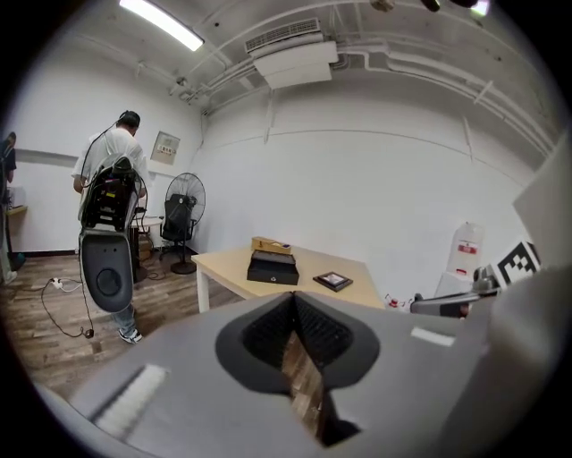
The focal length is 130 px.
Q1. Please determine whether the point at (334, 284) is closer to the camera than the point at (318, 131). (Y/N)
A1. Y

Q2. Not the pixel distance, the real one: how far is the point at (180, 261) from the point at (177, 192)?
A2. approx 1.11m

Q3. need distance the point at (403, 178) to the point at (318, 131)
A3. Estimated: 1.05m.

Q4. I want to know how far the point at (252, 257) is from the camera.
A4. 0.69m.

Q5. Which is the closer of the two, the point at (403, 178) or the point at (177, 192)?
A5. That would be the point at (403, 178).

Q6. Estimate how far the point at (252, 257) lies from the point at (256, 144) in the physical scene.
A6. Looks like 1.72m.

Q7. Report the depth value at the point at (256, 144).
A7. Approximately 1.72m.

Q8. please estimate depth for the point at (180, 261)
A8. The point at (180, 261) sits about 1.83m away.

